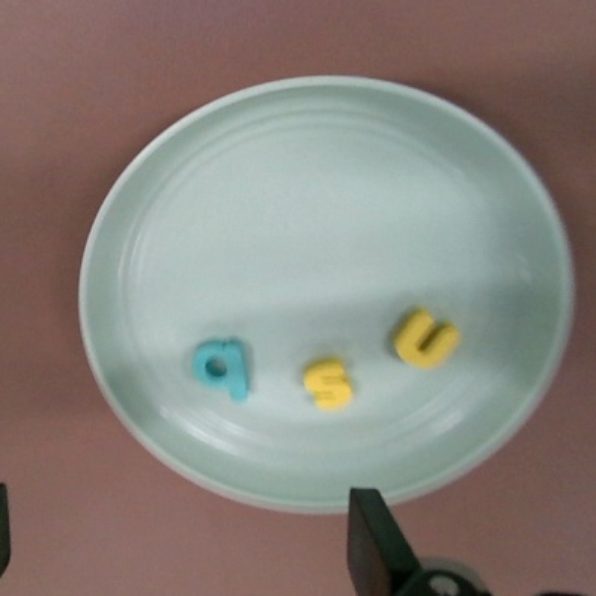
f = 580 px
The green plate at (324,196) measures 199 millimeters across.
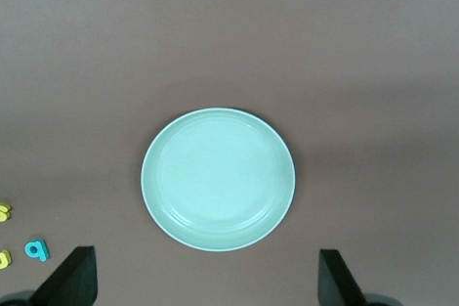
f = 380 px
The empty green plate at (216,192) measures 201 millimeters across.
